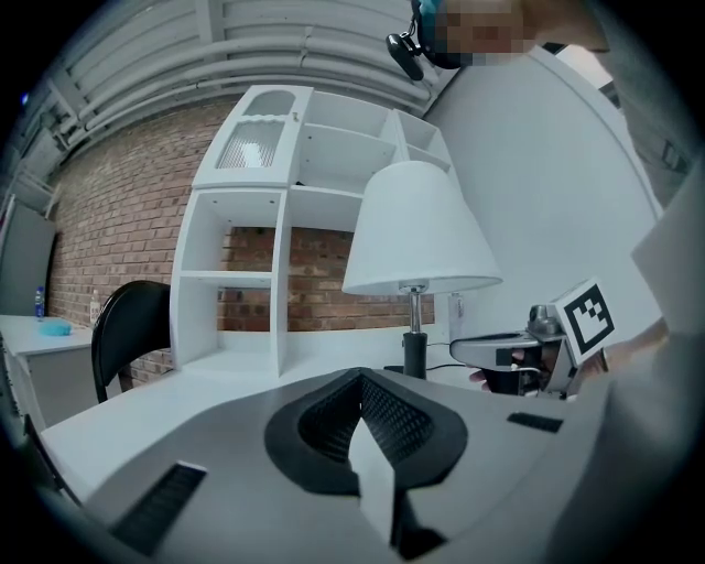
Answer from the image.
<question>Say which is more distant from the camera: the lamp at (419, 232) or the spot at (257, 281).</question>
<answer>spot at (257, 281)</answer>
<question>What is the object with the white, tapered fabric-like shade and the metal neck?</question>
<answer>It is a table lamp.</answer>
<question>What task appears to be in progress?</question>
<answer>A person appears to be using handheld grippers to work at the desk, possibly to handle the lamp.</answer>
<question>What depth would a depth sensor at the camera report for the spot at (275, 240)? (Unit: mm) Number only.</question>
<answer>389</answer>
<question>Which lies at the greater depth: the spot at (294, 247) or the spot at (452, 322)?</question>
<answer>spot at (294, 247)</answer>
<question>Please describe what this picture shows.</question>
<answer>The picture shows a wide-angle view from a gripper over a white desk with shelving, a table lamp, a black chair, a second handheld gripper device and a brick wall in the background.</answer>
